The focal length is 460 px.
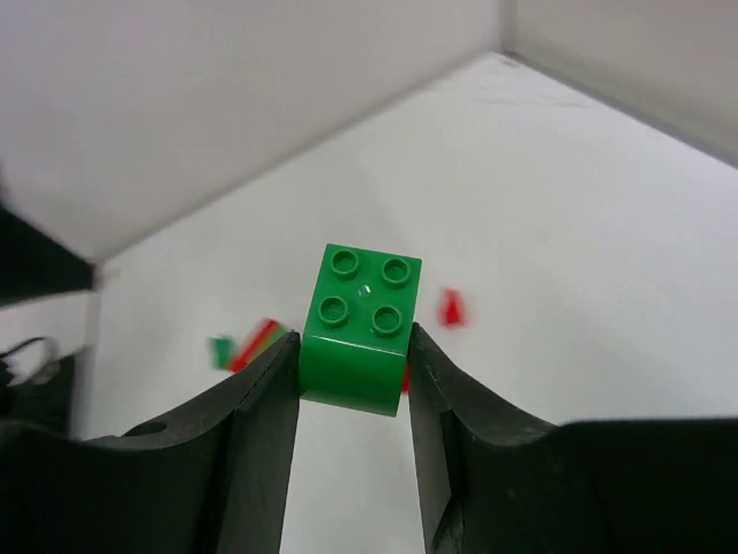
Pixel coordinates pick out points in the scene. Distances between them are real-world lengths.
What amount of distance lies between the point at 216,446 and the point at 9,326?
2.589ft

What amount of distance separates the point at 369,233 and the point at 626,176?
0.902 ft

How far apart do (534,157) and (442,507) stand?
1.673ft

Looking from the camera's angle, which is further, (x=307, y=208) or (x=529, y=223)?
(x=307, y=208)

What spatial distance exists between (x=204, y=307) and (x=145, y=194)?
0.800 ft

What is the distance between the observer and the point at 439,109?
650 millimetres

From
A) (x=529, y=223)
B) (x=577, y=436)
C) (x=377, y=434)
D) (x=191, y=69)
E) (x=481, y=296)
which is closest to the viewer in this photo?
(x=577, y=436)

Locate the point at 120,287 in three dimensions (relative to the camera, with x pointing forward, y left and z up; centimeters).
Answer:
(63.4, 35.1, -1.1)

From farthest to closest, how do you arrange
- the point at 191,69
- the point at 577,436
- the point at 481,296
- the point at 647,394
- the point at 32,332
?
the point at 32,332, the point at 191,69, the point at 481,296, the point at 647,394, the point at 577,436

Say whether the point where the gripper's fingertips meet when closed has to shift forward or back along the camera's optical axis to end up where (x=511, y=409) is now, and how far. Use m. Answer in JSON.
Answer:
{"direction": "back", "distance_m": 0.067}

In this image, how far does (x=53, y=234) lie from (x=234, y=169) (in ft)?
0.92

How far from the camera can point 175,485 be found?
5.1cm

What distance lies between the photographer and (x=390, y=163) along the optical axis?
0.60m

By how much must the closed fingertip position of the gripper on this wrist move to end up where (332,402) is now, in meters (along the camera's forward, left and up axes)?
(-0.013, 0.006, -0.017)

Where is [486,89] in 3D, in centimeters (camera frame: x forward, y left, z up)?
(64.3, -16.3, 27.0)

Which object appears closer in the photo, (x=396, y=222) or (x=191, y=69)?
(x=396, y=222)

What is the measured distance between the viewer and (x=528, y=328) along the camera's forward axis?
1.268 feet

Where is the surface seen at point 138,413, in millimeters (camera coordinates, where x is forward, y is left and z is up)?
(473, 243, -140)

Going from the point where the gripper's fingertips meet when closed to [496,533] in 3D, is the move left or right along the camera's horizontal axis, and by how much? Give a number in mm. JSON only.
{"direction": "right", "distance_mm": 20}

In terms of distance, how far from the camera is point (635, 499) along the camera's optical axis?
3.0 cm

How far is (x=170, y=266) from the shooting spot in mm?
625

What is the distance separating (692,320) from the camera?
0.34 meters

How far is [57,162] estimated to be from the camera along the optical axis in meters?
0.60

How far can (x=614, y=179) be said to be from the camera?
45.8 cm

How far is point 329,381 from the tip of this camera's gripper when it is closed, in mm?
21

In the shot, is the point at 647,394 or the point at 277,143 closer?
the point at 647,394

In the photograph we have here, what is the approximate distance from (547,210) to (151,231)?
576mm
